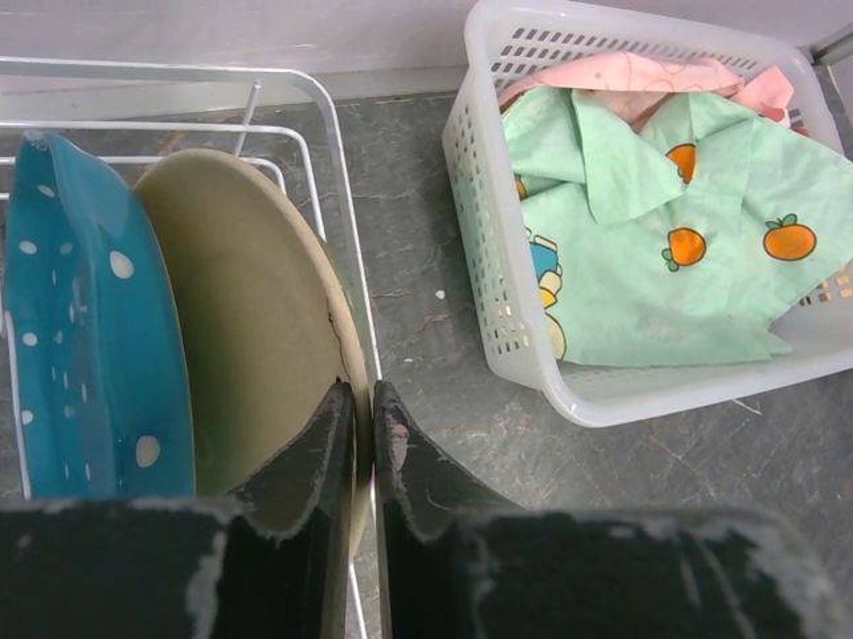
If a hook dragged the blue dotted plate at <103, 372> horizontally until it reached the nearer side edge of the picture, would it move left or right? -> left
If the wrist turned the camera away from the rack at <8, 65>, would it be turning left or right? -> right
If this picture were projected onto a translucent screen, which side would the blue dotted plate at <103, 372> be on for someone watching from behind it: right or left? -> right
